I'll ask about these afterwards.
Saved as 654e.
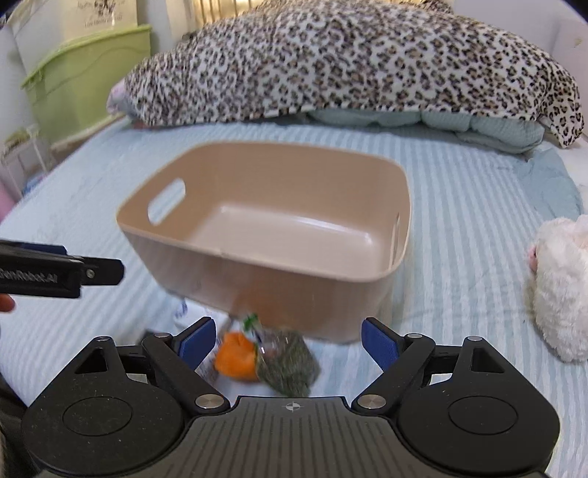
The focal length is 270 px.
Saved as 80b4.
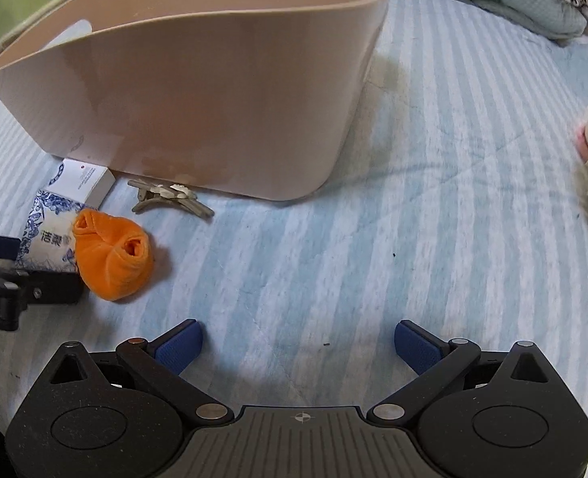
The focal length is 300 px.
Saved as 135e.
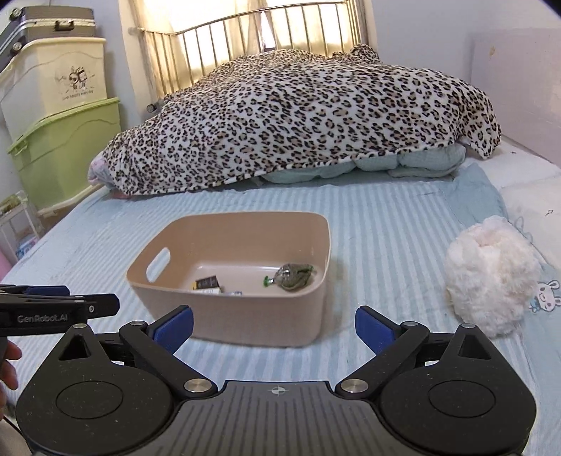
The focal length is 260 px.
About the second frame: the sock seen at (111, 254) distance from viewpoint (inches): 5.1
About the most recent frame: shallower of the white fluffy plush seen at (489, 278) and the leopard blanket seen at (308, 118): white fluffy plush
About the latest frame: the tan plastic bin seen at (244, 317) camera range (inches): 11.7
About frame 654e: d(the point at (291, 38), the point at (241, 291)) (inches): 24.9
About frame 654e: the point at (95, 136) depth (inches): 33.7
